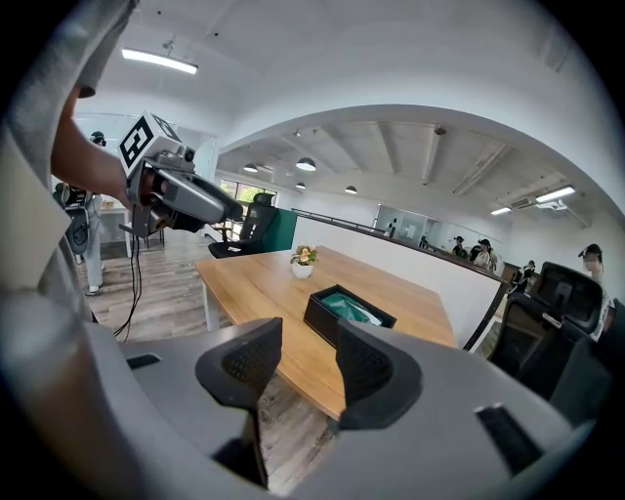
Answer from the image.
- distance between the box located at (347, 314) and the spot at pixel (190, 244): 336 cm.
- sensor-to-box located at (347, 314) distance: 34 cm.
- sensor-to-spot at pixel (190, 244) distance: 248 cm.
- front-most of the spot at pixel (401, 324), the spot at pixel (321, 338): The spot at pixel (321, 338).
